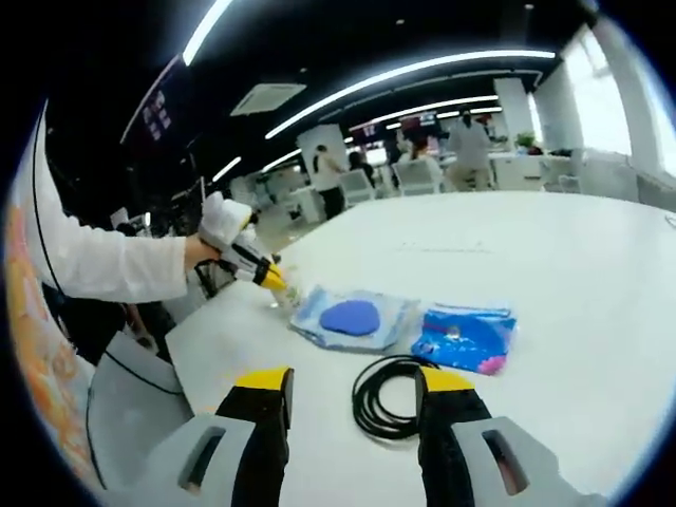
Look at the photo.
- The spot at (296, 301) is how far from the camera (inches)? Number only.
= 17
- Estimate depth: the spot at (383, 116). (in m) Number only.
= 4.55
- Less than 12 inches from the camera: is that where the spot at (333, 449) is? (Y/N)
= Y
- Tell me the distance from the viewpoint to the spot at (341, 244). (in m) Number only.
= 0.72
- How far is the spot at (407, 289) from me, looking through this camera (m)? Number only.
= 0.40
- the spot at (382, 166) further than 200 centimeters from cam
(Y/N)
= Y
